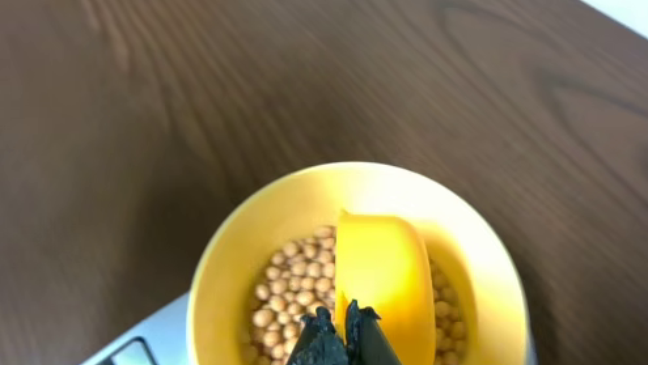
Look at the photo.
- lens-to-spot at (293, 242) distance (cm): 19.4
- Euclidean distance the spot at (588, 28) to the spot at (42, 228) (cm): 43.1
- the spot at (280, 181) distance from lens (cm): 17.2
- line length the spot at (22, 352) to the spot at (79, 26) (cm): 26.7
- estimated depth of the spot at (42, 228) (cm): 26.1
